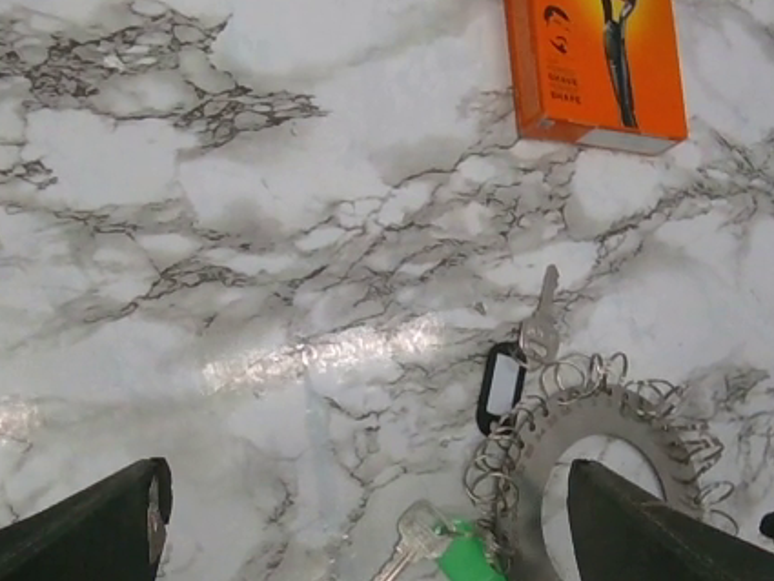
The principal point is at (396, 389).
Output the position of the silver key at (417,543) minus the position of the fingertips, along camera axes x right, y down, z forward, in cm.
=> (1.6, 5.1, 17.5)
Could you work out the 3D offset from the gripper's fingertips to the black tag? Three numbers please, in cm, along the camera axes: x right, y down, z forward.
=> (5.9, -2.1, 20.3)
